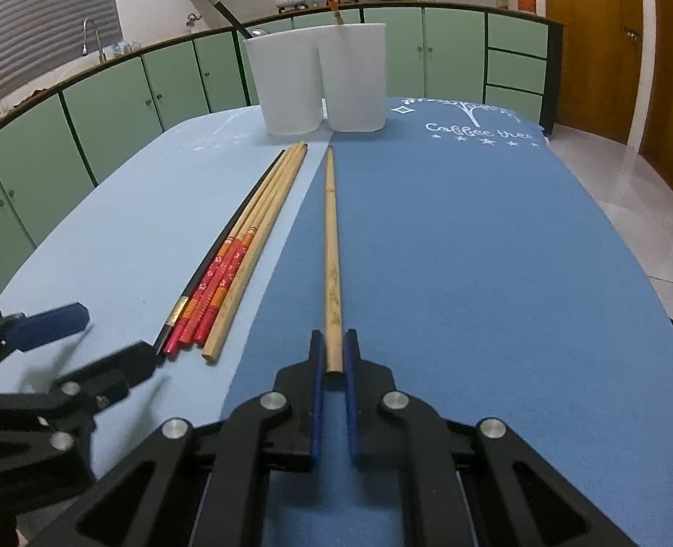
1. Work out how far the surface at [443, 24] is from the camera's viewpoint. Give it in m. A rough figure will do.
The camera is 1.29 m from the surface at [443, 24].
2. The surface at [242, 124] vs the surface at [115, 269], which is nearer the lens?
The surface at [115, 269], I think.
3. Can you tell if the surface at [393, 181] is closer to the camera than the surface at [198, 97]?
Yes.
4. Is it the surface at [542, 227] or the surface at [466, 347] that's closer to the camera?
The surface at [466, 347] sits closer.
